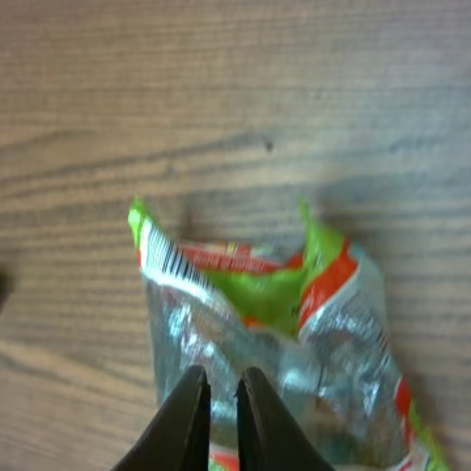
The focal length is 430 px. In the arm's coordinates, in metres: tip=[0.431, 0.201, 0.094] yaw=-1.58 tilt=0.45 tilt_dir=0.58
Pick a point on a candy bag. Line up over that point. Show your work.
Candy bag: pixel (261, 308)
Where the gripper would land: (271, 311)
Gap right in the image ≈ -0.004 m
Gap up in the image ≈ 0.000 m
Image right, in the arm's axes = (cos(yaw), sin(yaw)) = (cos(-1.58), sin(-1.58)) = (-0.009, -1.000)
Image up, in the arm's axes = (-sin(yaw), cos(yaw)) = (1.000, -0.009)
Move = gap right × image right + gap up × image up = -0.004 × (-0.009, -1.000) + 0.000 × (1.000, -0.009) = (0.000, 0.004) m
Goal = tip + move = (0.431, 0.201) + (0.000, 0.004) = (0.431, 0.205) m
Length of the move = √(0.000² + 0.004²) = 0.004 m
Lined up before the move (within 0.02 m)? 0.004 < 0.02, so yes
